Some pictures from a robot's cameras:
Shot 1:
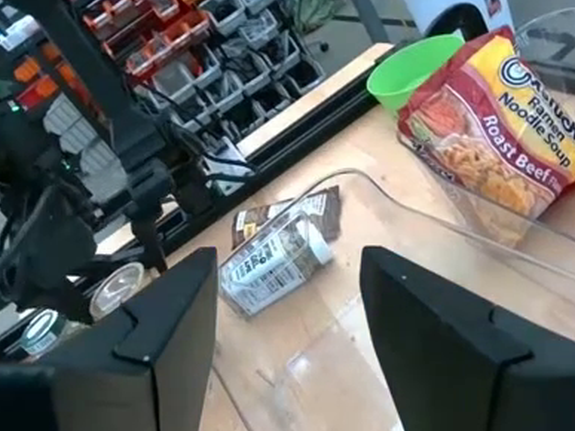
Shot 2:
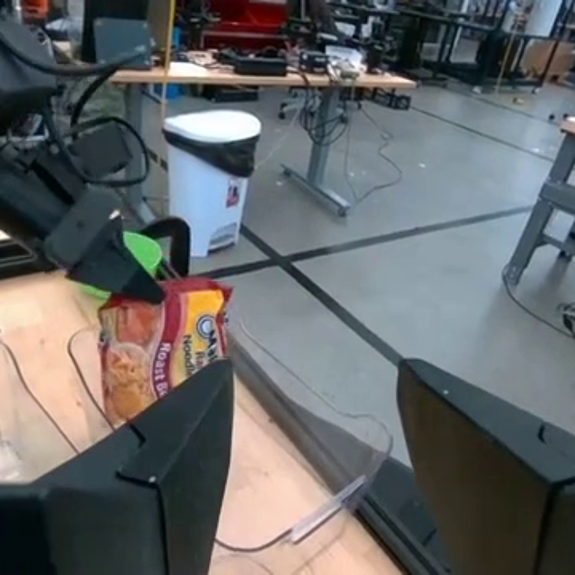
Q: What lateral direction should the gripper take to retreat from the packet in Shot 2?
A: Right.
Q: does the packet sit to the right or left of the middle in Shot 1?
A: Right.
